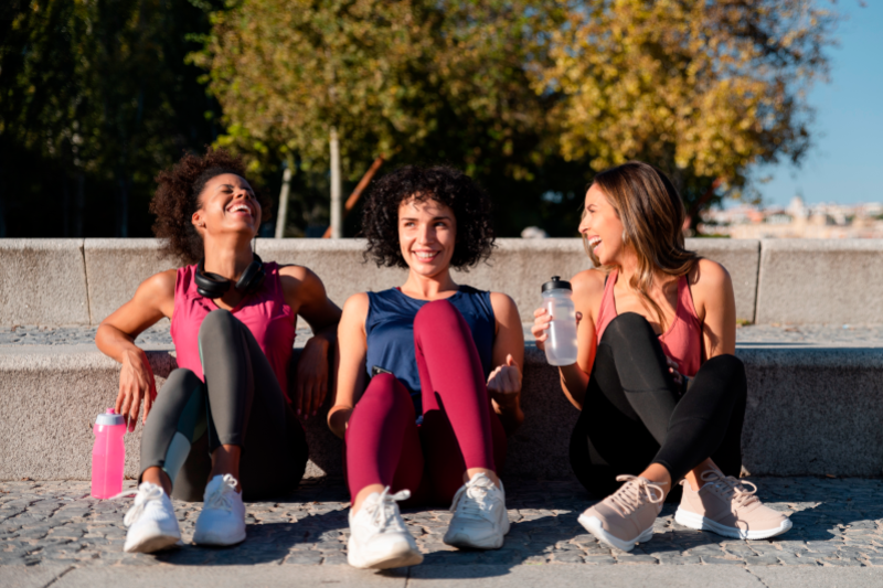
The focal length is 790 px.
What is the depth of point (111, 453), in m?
3.38
